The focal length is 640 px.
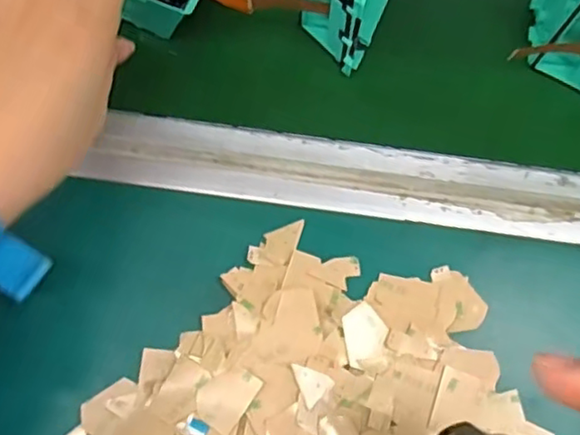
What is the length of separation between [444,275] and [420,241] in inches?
0.84

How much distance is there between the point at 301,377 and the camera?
293 millimetres

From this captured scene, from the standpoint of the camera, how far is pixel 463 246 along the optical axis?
324 mm

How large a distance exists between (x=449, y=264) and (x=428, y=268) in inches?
0.44

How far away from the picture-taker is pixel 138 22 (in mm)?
350

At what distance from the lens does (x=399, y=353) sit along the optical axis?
0.984 feet

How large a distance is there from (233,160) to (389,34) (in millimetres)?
113

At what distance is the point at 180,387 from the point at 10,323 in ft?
0.308

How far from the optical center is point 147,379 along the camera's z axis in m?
0.306

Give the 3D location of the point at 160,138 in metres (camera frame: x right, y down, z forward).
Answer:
(-0.067, -0.041, 0.336)

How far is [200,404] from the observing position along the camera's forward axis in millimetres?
294

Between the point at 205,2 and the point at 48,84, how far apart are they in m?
0.134

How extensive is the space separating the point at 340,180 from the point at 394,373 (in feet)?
0.326

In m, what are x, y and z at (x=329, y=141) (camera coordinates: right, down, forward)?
(0.021, -0.040, 0.336)

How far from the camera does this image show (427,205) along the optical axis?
1.072 ft

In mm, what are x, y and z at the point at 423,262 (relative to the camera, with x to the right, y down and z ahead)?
(67, 23, 320)

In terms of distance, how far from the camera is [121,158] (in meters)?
0.332

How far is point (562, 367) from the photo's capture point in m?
0.169
